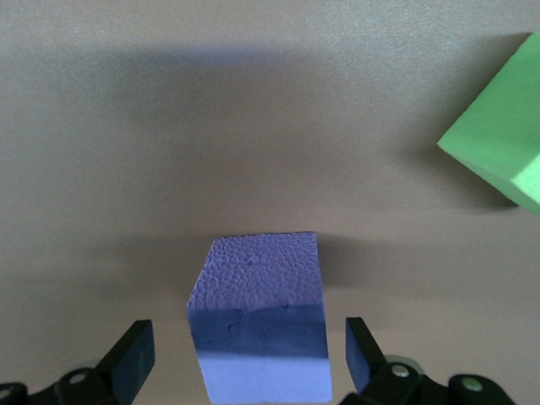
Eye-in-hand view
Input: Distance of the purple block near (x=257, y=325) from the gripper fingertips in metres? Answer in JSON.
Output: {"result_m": 0.04}
